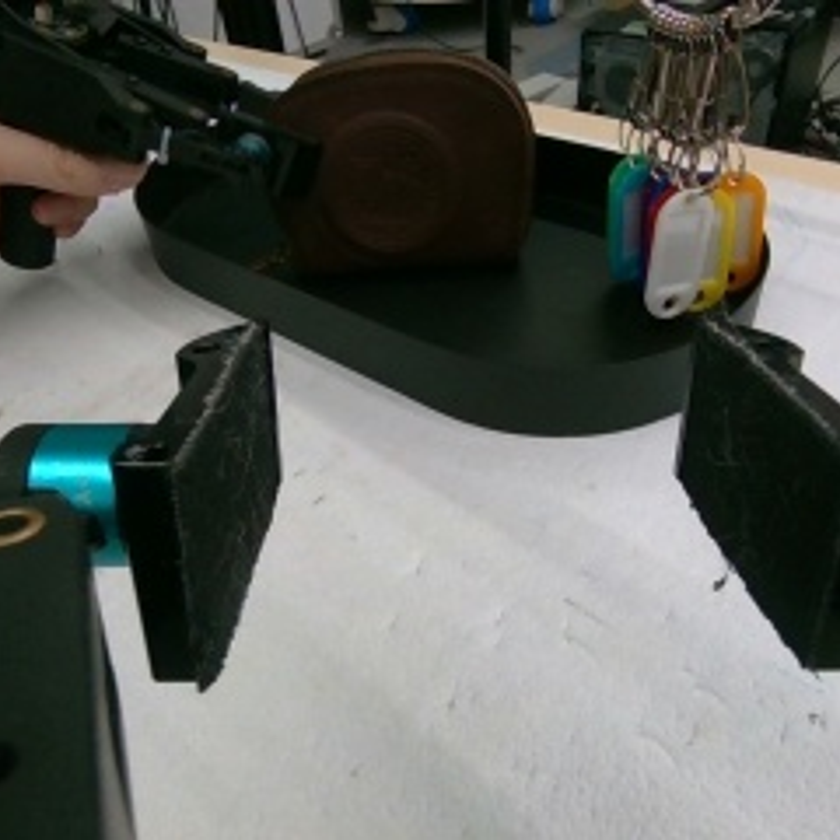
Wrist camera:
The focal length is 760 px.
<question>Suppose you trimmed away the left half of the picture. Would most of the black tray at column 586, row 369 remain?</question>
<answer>yes</answer>
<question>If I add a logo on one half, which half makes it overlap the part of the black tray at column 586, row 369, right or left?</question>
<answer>right</answer>
